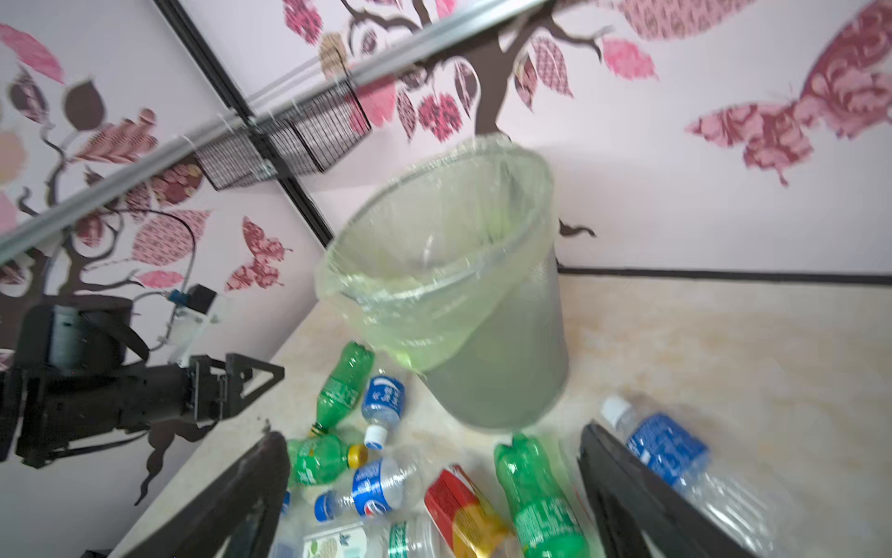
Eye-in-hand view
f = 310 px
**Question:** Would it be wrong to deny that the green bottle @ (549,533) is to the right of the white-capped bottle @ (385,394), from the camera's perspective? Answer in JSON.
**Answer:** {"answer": "yes"}

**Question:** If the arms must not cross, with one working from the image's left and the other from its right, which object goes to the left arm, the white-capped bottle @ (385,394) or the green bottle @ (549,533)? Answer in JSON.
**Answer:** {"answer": "the white-capped bottle"}

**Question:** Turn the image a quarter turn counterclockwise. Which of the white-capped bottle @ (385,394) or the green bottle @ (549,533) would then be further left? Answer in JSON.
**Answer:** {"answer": "the white-capped bottle"}

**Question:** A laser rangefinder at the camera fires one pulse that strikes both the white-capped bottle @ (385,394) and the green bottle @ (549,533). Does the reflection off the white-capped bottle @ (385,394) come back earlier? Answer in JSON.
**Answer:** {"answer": "no"}

